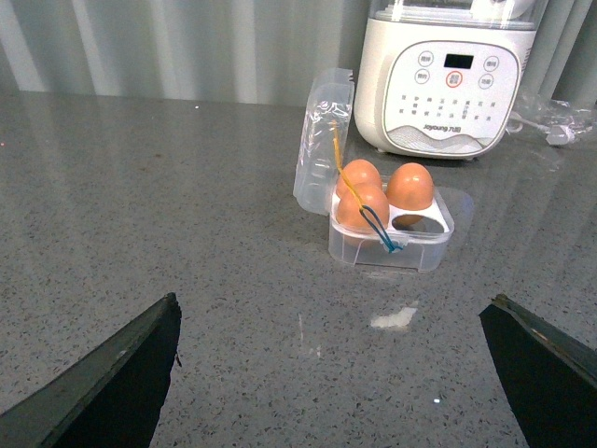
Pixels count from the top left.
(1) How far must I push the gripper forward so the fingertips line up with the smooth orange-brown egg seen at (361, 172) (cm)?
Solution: 22.5
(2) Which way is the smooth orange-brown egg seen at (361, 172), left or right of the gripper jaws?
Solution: right
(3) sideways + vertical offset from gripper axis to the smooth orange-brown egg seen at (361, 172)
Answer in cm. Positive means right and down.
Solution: [4.6, 4.8]
